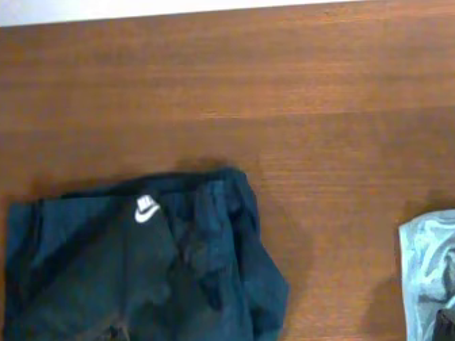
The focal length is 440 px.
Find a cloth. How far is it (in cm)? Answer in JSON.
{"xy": [140, 248], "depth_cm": 41.3}
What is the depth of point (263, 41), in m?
0.53
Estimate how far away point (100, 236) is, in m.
0.42
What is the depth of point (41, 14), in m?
0.55
